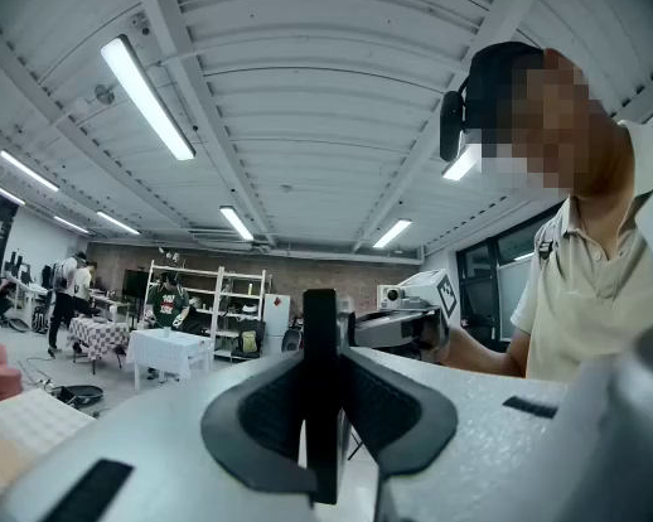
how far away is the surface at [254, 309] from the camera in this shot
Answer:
Relative to the camera, the surface at [254, 309] sits at a depth of 3.996 meters.
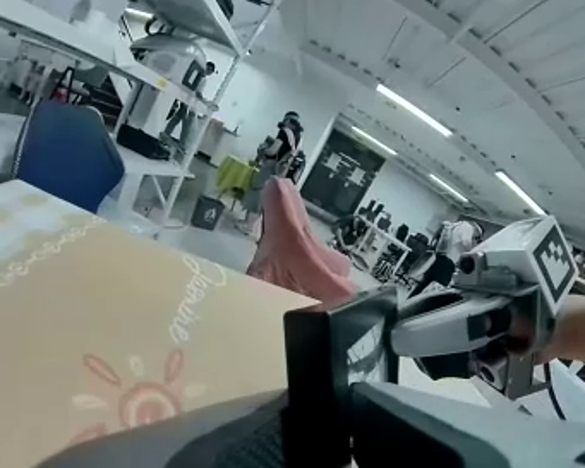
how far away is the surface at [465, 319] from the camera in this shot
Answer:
Relative to the camera, the surface at [465, 319] sits at a depth of 0.156 meters.
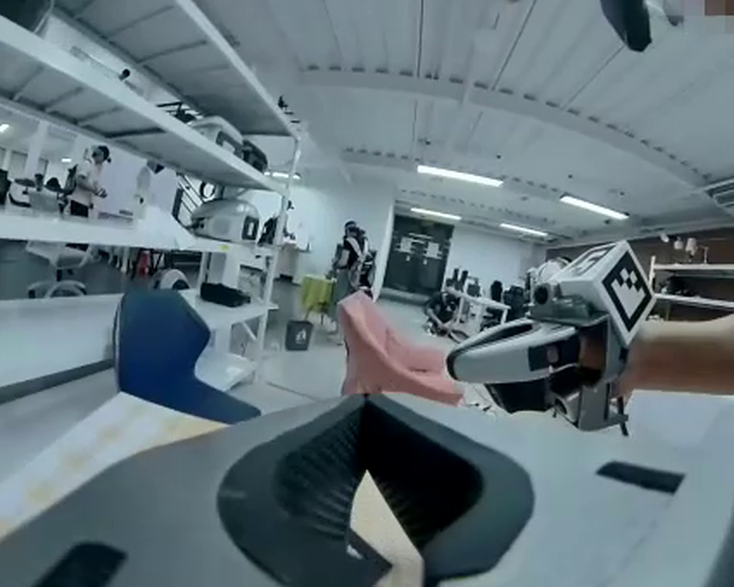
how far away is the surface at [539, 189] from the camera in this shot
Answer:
Relative to the camera, the surface at [539, 189] sits at a depth of 3.597 meters.
